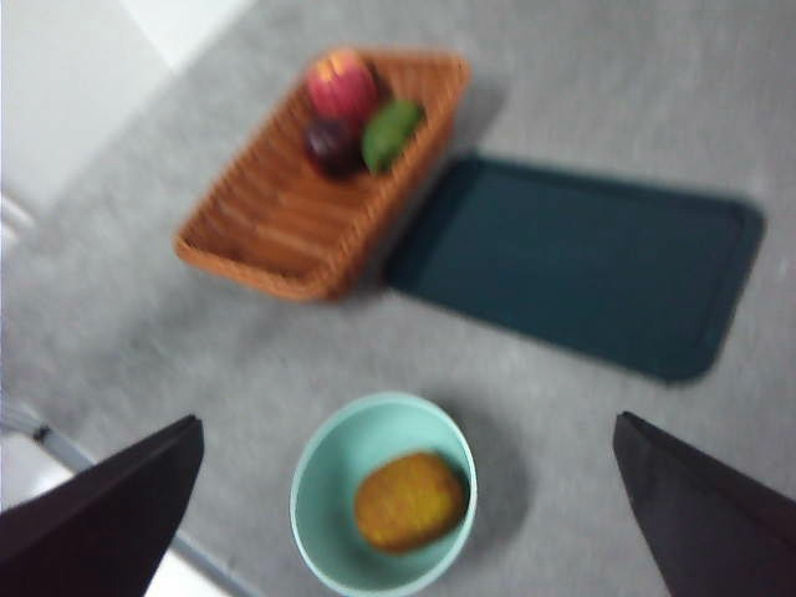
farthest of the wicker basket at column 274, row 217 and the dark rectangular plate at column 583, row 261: wicker basket
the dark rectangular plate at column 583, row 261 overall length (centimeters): 27
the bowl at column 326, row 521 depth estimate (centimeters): 37
